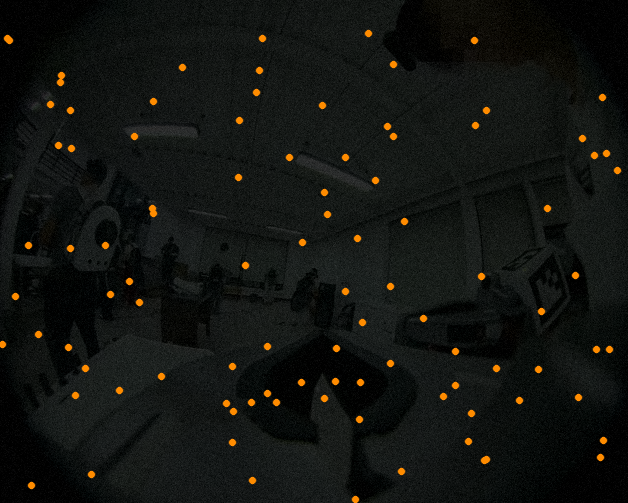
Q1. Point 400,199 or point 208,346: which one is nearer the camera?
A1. Point 208,346

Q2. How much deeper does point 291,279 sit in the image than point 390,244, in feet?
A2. Approx. 6.3 feet

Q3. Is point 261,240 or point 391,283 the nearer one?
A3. Point 391,283

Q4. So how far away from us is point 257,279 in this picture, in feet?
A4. Approx. 15.7 feet

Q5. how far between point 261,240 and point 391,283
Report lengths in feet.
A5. Approx. 13.5 feet

